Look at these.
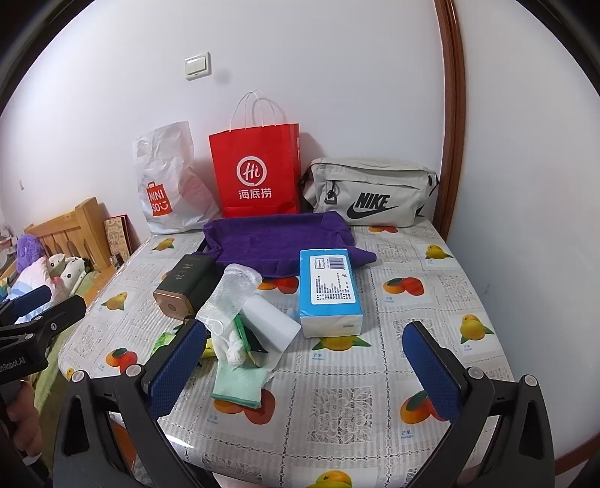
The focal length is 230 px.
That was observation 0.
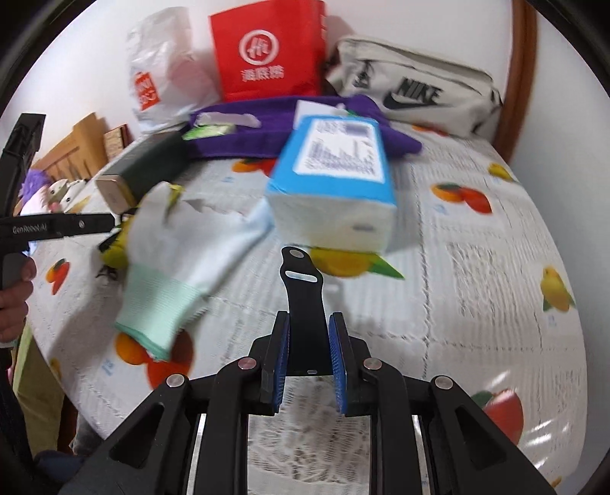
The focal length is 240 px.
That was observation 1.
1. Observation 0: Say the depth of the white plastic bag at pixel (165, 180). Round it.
52 cm
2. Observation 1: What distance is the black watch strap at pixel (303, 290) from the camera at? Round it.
14 cm
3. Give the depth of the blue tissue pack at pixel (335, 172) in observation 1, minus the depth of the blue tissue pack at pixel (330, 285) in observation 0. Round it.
-19 cm
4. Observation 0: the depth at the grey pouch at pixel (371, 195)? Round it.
58 cm
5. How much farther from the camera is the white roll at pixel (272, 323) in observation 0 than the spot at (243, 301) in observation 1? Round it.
13 cm
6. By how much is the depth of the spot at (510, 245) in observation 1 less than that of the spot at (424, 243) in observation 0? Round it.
36 cm
